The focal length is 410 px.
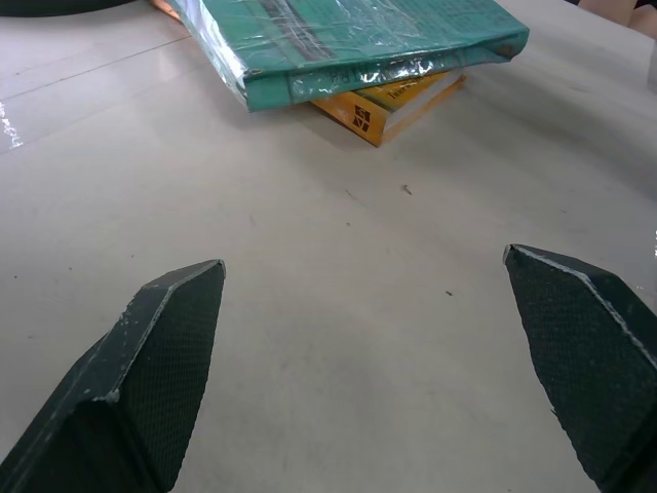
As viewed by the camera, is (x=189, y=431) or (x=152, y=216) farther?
(x=152, y=216)

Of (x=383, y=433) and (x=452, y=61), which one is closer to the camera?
(x=383, y=433)

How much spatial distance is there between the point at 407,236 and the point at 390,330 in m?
0.059

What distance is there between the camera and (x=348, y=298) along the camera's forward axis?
17.6 centimetres

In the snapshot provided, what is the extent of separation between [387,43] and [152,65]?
154 millimetres

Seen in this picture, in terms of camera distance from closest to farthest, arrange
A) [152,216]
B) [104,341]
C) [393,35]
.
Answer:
1. [104,341]
2. [152,216]
3. [393,35]

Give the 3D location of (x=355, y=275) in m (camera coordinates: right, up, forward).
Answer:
(0.012, -0.013, 0.186)

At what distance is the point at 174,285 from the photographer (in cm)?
7.5

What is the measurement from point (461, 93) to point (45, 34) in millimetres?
304

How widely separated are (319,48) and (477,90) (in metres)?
0.177

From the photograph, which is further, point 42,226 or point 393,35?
point 393,35

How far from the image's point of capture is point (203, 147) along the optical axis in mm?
224

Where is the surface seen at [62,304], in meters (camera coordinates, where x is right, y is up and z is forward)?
(-0.100, -0.021, 0.149)

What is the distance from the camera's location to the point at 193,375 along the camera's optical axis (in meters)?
0.079

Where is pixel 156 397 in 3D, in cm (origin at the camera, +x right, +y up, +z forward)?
(-2.8, -2.4, 6.4)

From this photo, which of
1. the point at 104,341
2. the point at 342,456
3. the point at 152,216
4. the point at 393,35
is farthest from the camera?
the point at 393,35

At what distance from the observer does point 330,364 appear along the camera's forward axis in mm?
155

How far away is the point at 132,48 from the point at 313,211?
18.3 centimetres

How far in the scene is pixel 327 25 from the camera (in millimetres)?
241

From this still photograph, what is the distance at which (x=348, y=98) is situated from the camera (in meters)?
0.242

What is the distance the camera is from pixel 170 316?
0.232 ft

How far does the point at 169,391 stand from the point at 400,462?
0.099m

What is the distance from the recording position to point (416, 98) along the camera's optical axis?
25.8cm
